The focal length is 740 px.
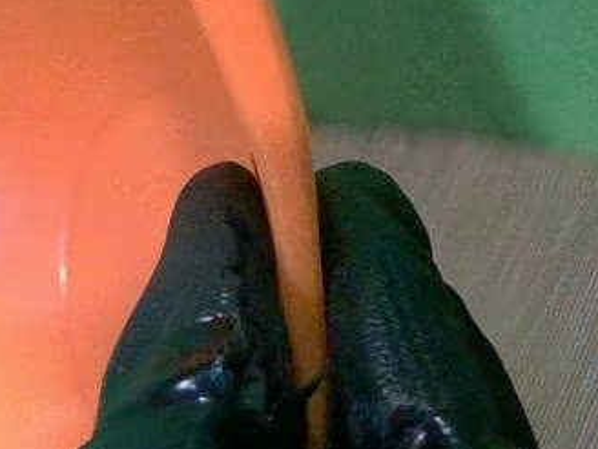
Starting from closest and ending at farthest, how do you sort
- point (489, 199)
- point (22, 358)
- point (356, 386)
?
point (356, 386)
point (22, 358)
point (489, 199)

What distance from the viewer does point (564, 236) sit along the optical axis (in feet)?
0.814

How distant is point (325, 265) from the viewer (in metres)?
0.072

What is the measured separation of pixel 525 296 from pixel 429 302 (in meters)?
0.185

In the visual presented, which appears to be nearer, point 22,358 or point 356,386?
point 356,386

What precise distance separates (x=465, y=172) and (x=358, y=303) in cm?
21.9

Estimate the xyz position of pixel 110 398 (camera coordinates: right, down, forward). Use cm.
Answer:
(-1.6, 1.5, 6.4)

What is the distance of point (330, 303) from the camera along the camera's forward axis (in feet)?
0.229

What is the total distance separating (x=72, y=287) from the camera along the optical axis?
19.9 centimetres

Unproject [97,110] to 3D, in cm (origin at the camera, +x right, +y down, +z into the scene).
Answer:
(-5.0, -2.8, 17.9)

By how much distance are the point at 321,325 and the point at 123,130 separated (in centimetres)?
11.9

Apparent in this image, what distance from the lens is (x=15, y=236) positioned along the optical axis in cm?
20.6

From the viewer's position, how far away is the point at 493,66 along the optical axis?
0.750 feet

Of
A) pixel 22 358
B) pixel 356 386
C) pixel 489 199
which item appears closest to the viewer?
pixel 356 386

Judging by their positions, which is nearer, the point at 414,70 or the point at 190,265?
the point at 190,265

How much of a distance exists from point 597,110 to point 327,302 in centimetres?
17.6

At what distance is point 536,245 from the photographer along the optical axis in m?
0.251

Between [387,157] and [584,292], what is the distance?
94mm

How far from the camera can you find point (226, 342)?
0.063 metres

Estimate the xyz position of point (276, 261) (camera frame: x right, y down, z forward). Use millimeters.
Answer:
(-2, 3, 72)

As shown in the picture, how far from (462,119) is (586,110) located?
0.150 feet

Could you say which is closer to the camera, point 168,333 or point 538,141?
point 168,333

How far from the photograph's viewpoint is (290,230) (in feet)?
0.237
